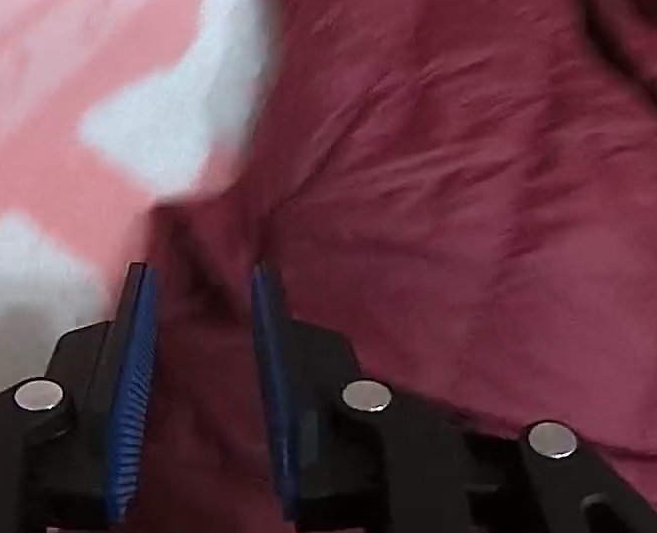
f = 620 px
- Roughly how far is pixel (329, 311) from pixel (306, 121) in the actual scene? I need it in millimeters. Answer in JSON.
- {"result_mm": 60}
- Compare the depth of pixel (203, 307) and pixel (306, 121); which is closer to the camera? Answer in JSON.
- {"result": "pixel (203, 307)"}
- In three-dimensional space, how far apart are pixel (587, 24) and pixel (294, 415)? I need it in millimeters. Answer in JSON.
- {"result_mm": 290}
- the camera and pixel (294, 415) more than 110 millimetres apart? Answer in JSON.
- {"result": false}
- How far is pixel (344, 43) from where the picture was taken? I need it in millimeters. Answer in JSON.
- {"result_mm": 213}
- Measure pixel (344, 43) to pixel (203, 307), straight line. I need it in millimeters. Answer in JSON.
- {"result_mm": 115}
